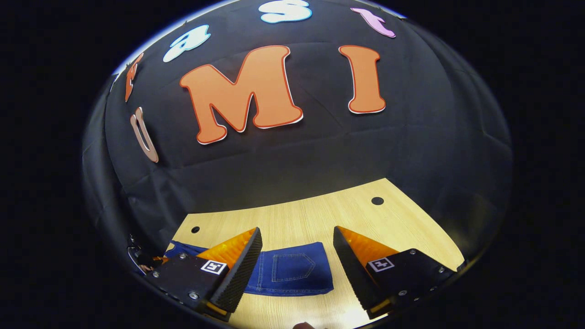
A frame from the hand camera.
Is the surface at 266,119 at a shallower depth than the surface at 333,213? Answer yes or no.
Yes
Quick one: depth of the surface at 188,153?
16.7 inches
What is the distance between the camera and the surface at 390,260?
2.4 inches
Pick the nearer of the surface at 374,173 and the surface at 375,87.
The surface at 375,87
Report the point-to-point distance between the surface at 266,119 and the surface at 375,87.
15.5 inches
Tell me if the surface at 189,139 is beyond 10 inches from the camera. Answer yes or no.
Yes
